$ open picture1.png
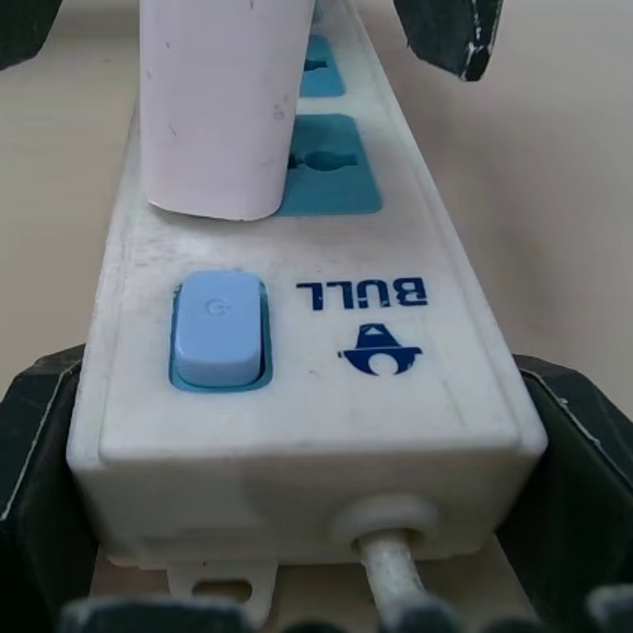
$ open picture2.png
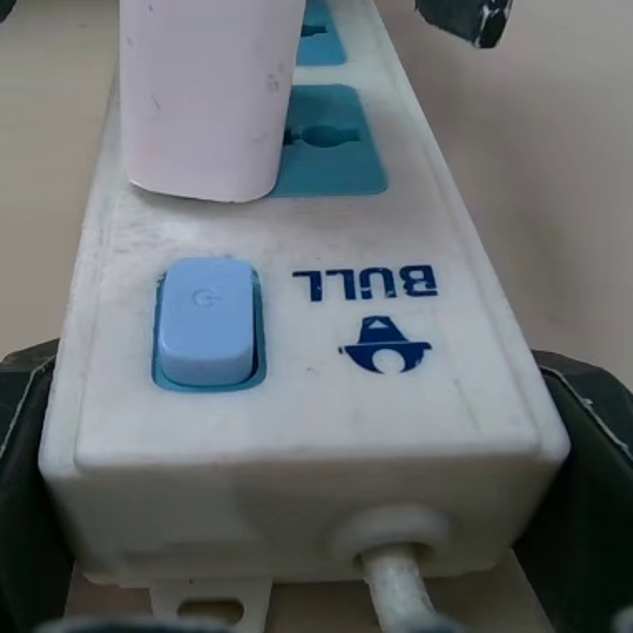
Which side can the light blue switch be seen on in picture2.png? left
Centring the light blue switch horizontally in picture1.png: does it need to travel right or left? right
